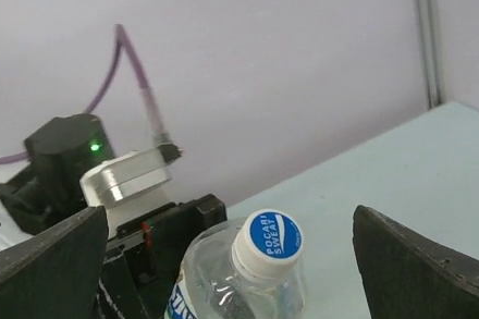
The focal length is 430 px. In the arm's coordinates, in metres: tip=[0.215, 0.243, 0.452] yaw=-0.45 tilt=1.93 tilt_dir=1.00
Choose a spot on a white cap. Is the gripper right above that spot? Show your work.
White cap: at (267, 246)
Spot straight below the gripper: below the image
Gap right in the image ≈ 0.004 m
Gap up in the image ≈ 0.032 m
Image right, in the arm's axes = (cos(yaw), sin(yaw)) = (cos(-0.45), sin(-0.45)) = (0.900, -0.435)
Image up, in the arm's axes = (-sin(yaw), cos(yaw)) = (0.435, 0.900)
Move = gap right * image right + gap up * image up = 0.004 * (0.900, -0.435) + 0.032 * (0.435, 0.900) = (0.018, 0.027) m
Target = tip + move = (0.215, 0.243) + (0.018, 0.027) = (0.233, 0.270) m
Distance to move = sqrt(0.018^2 + 0.027^2) = 0.032 m
Lined up (within 0.02 m)? 0.032 >= 0.02, so no
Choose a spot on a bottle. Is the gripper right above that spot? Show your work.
Bottle: at (235, 305)
Spot straight below the gripper: below the image
Gap right in the image ≈ -0.022 m
Gap up in the image ≈ 0.034 m
Image right, in the arm's axes = (cos(yaw), sin(yaw)) = (cos(-0.45), sin(-0.45)) = (0.900, -0.435)
Image up, in the arm's axes = (-sin(yaw), cos(yaw)) = (0.435, 0.900)
Move = gap right * image right + gap up * image up = -0.022 * (0.900, -0.435) + 0.034 * (0.435, 0.900) = (-0.005, 0.040) m
Target = tip + move = (0.215, 0.243) + (-0.005, 0.040) = (0.210, 0.283) m
Distance to move = sqrt((-0.005)^2 + 0.040^2) = 0.040 m
Lined up (within 0.02 m)? 0.040 >= 0.02, so no
